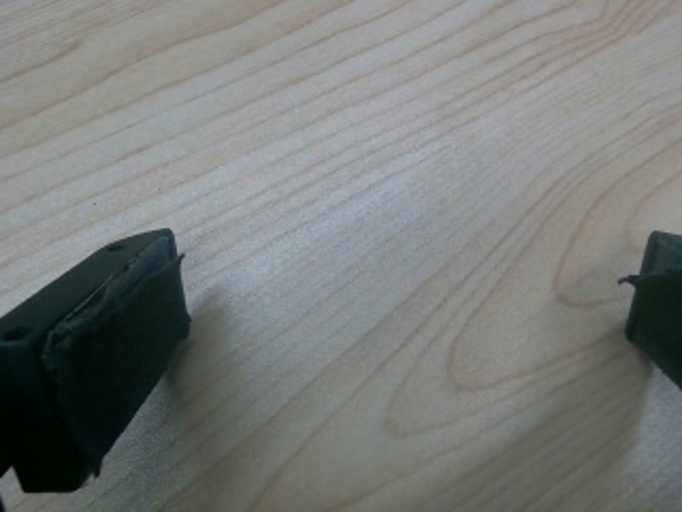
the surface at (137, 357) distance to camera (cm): 7.3
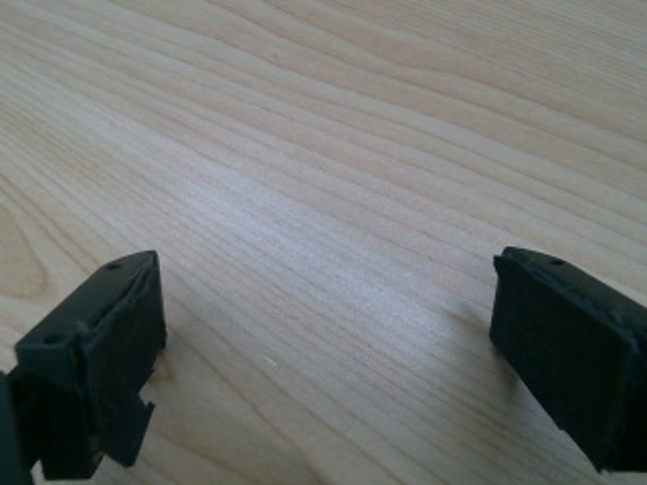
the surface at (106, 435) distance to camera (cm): 6.2
